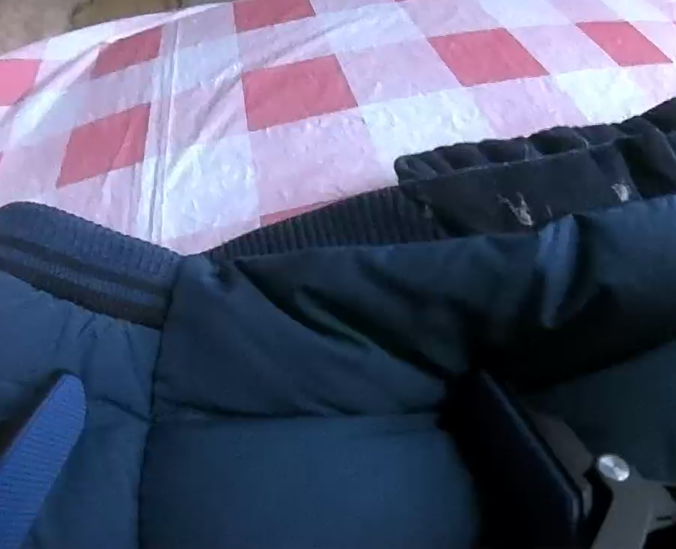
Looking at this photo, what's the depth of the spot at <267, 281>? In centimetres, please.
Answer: 11.9
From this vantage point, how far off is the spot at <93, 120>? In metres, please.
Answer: 0.246
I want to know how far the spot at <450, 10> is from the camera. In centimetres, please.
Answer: 26.7
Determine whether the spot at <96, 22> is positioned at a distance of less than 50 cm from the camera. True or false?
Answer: False.
